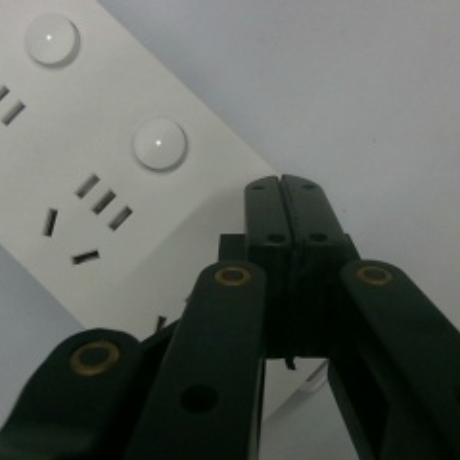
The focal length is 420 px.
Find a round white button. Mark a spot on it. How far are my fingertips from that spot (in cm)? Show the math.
Where the fingertips would meet: at (267, 212), depth ≈ 10.8 cm
Round white button: at (52, 35), depth ≈ 11.7 cm
Forward = object depth - fingertip depth = 11.7 - 10.8 = 0.9 cm
Right of the fingertips ≈ -6.1 cm
Down from the fingertips ≈ -5.1 cm
Straight-line distance = √(forward² + right² + down²) = √(0.9² + (-6.1)² + (-5.1)²) = 8.0 cm
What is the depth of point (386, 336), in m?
0.060
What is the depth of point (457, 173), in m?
0.146
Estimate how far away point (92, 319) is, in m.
0.117
